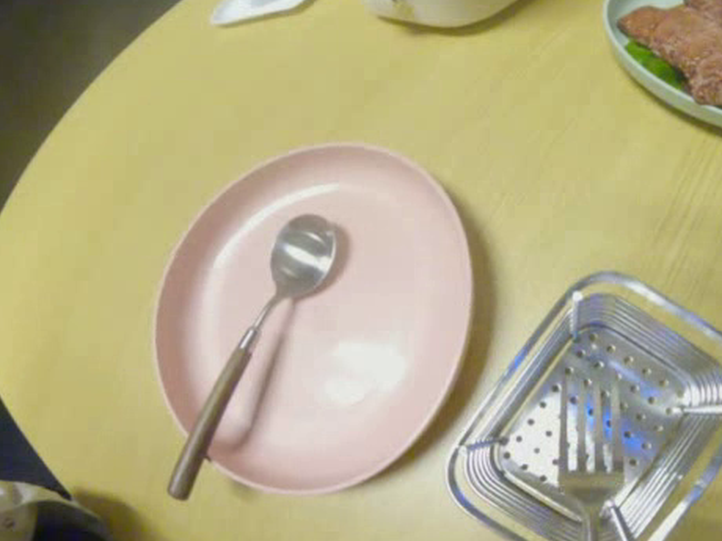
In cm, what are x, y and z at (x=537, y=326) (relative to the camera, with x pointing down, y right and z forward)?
(3.4, 9.3, 25.8)

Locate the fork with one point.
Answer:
(592, 460)

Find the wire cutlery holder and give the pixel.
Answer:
(685, 326)

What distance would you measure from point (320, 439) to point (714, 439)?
21.4cm

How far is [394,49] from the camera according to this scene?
0.38 m

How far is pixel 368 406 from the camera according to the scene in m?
0.27

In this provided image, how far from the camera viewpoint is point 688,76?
245 mm

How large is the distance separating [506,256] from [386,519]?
0.18m

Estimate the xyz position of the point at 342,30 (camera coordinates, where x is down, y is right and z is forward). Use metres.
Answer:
(-0.242, -0.044, 0.419)

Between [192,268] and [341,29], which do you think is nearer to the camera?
[192,268]

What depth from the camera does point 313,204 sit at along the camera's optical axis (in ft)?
1.09

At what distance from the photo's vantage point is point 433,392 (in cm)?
24.7

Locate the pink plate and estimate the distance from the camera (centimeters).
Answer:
(371, 359), 28.3 centimeters

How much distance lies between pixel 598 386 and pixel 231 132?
0.36m

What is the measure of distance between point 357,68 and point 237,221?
16.5 centimetres

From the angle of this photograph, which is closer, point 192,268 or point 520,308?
point 520,308

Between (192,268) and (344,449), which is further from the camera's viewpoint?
(192,268)

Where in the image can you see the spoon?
(262, 326)

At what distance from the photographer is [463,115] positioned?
0.33m

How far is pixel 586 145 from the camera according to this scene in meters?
0.29

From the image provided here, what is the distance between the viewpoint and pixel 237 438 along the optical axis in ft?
0.97
